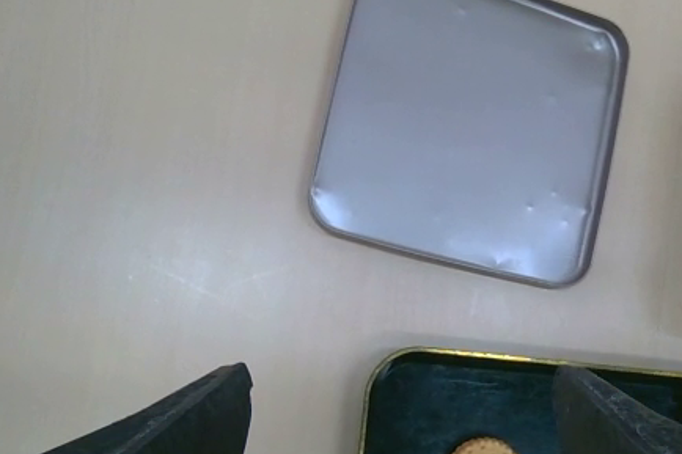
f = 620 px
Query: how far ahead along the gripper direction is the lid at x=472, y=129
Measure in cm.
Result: Looks like 25.4 centimetres.
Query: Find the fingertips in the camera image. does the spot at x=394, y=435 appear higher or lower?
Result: The spot at x=394, y=435 is lower in the camera image.
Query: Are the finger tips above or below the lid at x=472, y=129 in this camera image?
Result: The finger tips appear below the lid at x=472, y=129 in the camera image.
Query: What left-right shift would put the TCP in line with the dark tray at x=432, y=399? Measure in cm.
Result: Roughly 1.1 centimetres right for the dark tray at x=432, y=399.
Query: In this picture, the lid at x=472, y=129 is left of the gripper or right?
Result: Right.
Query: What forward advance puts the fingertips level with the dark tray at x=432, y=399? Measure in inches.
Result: Close to 4.5 inches.
